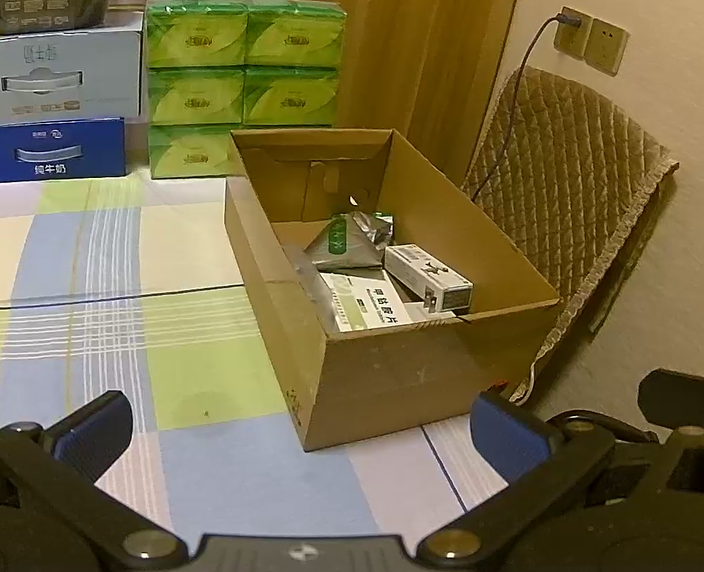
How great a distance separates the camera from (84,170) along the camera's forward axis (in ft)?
2.09

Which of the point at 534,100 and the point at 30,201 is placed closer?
the point at 30,201

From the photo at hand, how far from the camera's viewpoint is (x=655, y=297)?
776 mm

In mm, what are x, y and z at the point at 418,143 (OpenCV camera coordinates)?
(146, -306, 1077)

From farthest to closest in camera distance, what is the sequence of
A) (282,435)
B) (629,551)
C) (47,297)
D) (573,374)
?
1. (573,374)
2. (47,297)
3. (282,435)
4. (629,551)

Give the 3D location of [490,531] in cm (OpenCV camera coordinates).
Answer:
(2.0, 3.4, 6.5)

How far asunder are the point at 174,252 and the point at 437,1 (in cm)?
70.6

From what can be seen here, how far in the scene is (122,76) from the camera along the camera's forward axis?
578mm

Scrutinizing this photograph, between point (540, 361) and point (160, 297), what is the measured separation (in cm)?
68.2

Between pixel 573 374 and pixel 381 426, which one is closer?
pixel 381 426

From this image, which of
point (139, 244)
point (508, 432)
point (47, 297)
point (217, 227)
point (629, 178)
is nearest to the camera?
point (508, 432)

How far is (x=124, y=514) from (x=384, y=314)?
392mm

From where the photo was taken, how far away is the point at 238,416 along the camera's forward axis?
1.350 ft

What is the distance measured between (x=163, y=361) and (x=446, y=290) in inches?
10.78

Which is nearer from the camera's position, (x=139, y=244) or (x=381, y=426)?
(x=381, y=426)

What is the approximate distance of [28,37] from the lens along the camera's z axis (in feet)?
1.62

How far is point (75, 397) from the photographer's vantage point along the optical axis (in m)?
0.39

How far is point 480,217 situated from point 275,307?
21.6 cm

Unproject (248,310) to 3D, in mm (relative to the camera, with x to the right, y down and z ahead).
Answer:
(-105, 25, 514)

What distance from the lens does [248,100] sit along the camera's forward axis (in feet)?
2.12

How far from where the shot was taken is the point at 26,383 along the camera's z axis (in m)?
0.38

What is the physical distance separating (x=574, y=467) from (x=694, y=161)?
0.81 metres

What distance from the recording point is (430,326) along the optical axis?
347mm
